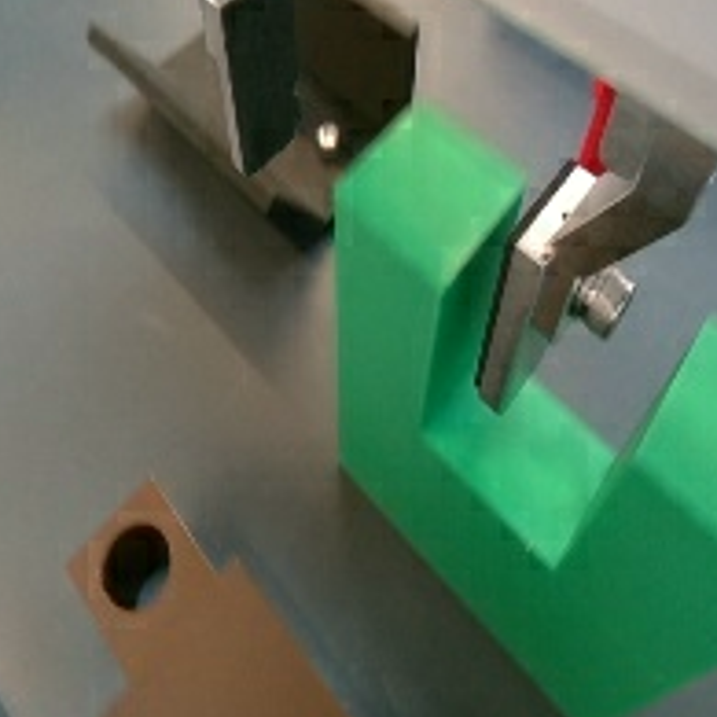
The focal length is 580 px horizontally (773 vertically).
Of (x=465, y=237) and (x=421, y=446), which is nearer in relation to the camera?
(x=465, y=237)

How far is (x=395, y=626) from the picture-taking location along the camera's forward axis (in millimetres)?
182

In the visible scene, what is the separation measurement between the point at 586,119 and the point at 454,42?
76 mm

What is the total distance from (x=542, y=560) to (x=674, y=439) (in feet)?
0.155

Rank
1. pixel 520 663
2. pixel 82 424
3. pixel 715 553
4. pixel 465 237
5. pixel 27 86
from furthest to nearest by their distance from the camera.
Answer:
pixel 27 86, pixel 82 424, pixel 520 663, pixel 465 237, pixel 715 553

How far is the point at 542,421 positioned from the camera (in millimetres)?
152

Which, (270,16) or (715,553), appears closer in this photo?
(715,553)

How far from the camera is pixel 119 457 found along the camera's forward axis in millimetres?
205

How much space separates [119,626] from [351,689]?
6.9 centimetres

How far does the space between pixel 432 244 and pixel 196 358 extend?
0.438 ft

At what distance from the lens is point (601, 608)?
0.128 m

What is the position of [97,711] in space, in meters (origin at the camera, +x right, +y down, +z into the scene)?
(-0.079, 0.080, 0.170)

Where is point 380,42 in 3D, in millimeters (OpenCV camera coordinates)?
(9, -100, 242)

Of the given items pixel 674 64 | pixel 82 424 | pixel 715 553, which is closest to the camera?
pixel 674 64

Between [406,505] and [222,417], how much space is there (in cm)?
7.5

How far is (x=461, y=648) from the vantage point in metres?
0.179

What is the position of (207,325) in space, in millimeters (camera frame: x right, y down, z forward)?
(-61, -10, 230)

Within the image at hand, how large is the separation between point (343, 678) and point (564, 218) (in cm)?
12.3

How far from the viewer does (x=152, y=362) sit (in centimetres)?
22.2

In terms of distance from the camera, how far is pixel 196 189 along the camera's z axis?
0.261 metres

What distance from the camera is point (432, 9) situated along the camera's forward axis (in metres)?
0.320

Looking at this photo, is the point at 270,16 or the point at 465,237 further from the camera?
the point at 270,16

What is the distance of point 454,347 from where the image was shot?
137mm
